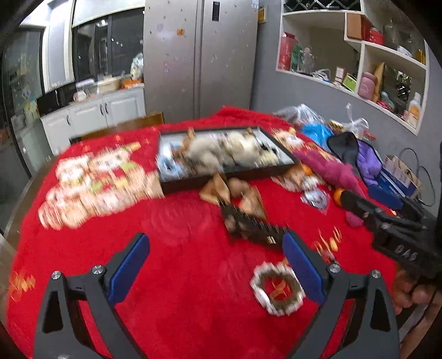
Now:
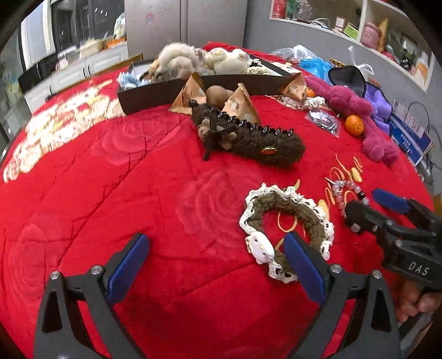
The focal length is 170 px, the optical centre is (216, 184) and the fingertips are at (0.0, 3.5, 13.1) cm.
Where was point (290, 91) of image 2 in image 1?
[291, 177]
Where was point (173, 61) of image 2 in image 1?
[204, 156]
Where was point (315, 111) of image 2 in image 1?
[309, 191]
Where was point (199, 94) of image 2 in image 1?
[224, 189]
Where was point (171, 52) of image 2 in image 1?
[201, 147]
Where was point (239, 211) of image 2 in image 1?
[251, 278]
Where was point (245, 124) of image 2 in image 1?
[257, 224]
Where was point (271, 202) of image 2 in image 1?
[269, 274]
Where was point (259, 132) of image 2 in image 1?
[266, 229]
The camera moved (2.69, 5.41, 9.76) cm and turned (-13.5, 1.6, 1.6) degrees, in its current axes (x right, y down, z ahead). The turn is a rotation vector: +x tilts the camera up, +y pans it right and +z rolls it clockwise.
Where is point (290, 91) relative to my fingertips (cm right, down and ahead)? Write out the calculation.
In image 1: (291, 177)
Lens distortion: too large to triangulate
Depth by eye ≈ 22.7 cm
Right of the camera ≈ 12.0 cm
Down from the camera ≈ -15.2 cm
From the fingertips = (right, down, depth) − fingertips = (12.0, -15.2, 22.7) − (0.0, 3.5, 13.1) = (12.0, -18.7, 9.6) cm
Is that point where the fingertips would close? no
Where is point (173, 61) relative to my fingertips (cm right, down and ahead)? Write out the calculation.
In image 1: (204, 156)
Lens distortion: too large to triangulate
Depth by eye ≈ 18.2 cm
Right of the camera ≈ -6.0 cm
Down from the camera ≈ -17.0 cm
From the fingertips = (right, down, depth) − fingertips = (-6.0, -17.0, 18.2) − (0.0, 3.5, 13.1) = (-6.0, -20.5, 5.1) cm
Is that point where the fingertips would close? no
